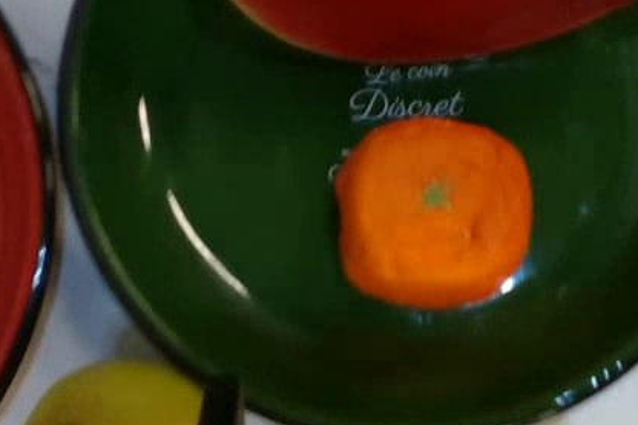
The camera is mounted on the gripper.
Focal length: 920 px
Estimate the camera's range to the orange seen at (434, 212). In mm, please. 275 mm
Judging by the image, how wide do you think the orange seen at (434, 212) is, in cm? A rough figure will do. 6 cm
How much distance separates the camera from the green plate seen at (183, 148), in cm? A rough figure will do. 33 cm
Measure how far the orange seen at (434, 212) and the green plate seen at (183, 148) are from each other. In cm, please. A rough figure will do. 10 cm
